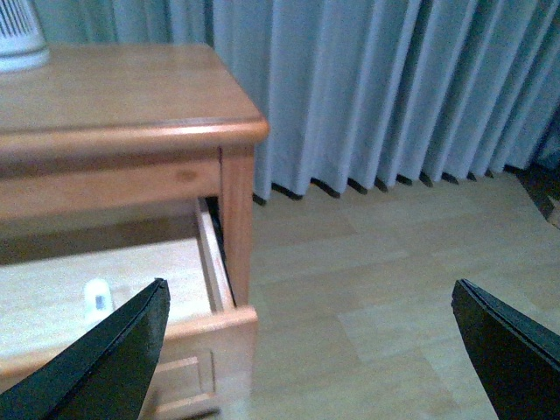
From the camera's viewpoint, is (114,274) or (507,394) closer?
(507,394)

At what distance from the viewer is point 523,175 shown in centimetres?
140.0

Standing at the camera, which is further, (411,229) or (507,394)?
(411,229)

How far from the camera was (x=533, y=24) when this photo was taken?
100.3cm

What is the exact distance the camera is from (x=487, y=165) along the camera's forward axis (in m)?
1.321

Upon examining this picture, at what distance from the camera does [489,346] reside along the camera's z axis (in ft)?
0.281

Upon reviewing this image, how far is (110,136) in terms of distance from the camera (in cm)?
32.1

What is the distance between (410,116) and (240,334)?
3.192 ft

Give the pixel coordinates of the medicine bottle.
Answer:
[97,294]

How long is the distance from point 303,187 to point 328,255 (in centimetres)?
26.6

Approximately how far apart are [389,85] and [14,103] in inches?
34.93

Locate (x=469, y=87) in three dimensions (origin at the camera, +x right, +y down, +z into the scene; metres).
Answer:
(0.572, -0.384, 1.044)

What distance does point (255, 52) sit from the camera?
864mm

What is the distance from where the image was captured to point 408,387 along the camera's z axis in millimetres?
675

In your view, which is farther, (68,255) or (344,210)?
(344,210)

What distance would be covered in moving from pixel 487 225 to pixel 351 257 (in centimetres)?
51.2

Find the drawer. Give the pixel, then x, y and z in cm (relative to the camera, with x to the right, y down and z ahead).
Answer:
(188, 332), at (-7.2, 9.3, 27.2)

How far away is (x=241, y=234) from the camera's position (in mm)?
453

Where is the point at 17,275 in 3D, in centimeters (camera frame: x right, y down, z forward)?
(-32.6, 7.6, 42.9)
